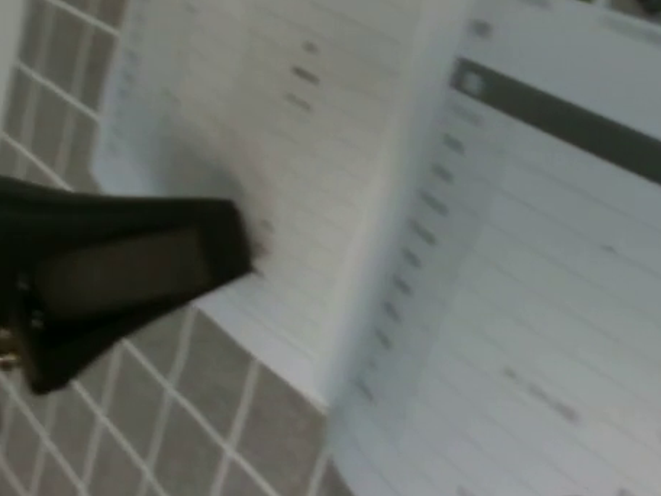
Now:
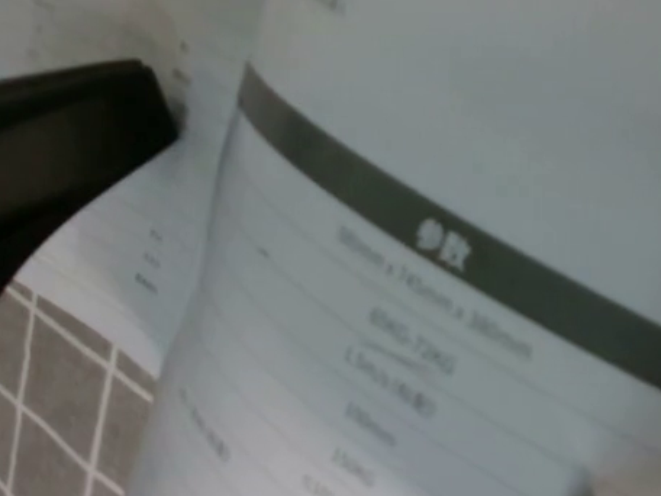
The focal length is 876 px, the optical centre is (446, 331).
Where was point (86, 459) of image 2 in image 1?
[225, 440]
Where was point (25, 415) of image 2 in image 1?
[173, 399]
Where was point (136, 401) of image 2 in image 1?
[280, 383]
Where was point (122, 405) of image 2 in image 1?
[266, 388]
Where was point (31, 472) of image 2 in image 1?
[172, 452]
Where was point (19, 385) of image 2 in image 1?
[173, 371]
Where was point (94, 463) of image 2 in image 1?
[234, 446]
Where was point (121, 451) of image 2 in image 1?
[258, 431]
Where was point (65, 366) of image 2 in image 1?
[221, 353]
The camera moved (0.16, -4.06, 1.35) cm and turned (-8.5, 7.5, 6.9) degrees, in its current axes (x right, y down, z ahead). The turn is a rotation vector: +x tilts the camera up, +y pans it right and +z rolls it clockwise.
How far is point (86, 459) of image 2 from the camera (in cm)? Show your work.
In image 1: (225, 440)
Lens distortion: small
Without the rotation = (225, 440) rotated by (8.5, -7.5, -6.9) degrees = (109, 345)
Shift in y = 345 - 459 = -114 px
Pixels from centre = 345 - 331 = 14 px
Depth = (focal length * move down - pixels from centre * move ahead) / shift = (876 * (-4.06) - 14 * 1.35) / (-114) = (-3556.56 - 18.9) / (-114) = -3575.46 / (-114) = 31.4 cm
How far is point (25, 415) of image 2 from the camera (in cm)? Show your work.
In image 1: (173, 399)
Lens distortion: small
Without the rotation = (173, 399) rotated by (8.5, -7.5, -6.9) degrees = (45, 310)
Shift in y = 310 - 415 = -105 px
Pixels from centre = 310 - 331 = -21 px
Depth = (focal length * move down - pixels from centre * move ahead) / shift = (876 * (-4.06) - (-21) * 1.35) / (-105) = (-3556.56 - (-28.35)) / (-105) = -3528.21 / (-105) = 33.6 cm
